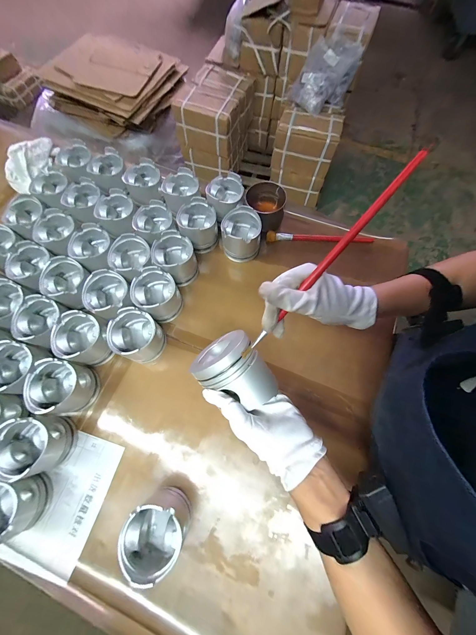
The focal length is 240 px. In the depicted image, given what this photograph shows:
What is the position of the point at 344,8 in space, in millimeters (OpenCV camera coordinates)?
(575, -1665, 1309)

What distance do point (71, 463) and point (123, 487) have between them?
11.2cm

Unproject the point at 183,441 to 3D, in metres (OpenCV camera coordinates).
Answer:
(-0.106, 0.241, 0.472)

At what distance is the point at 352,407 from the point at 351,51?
5.868ft

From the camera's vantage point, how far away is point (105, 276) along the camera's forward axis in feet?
1.720

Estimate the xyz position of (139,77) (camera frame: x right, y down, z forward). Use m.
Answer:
(-0.609, -1.485, 1.506)

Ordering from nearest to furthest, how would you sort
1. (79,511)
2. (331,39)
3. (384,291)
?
(384,291) → (79,511) → (331,39)

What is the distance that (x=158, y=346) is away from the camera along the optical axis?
0.509 m

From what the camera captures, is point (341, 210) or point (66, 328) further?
point (341, 210)

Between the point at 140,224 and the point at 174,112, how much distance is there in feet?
4.167

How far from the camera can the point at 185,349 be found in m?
0.539

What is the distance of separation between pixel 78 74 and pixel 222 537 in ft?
7.499

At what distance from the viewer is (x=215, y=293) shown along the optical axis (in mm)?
594

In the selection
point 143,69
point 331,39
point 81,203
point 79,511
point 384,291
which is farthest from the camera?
point 143,69

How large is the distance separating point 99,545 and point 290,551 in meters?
0.328

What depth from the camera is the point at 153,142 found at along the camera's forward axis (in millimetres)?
1564

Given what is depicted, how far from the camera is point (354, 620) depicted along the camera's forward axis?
0.239 metres

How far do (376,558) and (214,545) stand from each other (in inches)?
11.44

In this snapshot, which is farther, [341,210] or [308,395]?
[341,210]

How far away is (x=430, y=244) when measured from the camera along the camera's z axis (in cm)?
187.7

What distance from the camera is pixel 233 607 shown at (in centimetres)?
38.8

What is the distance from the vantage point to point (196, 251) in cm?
61.1

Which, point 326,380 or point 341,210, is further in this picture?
point 341,210
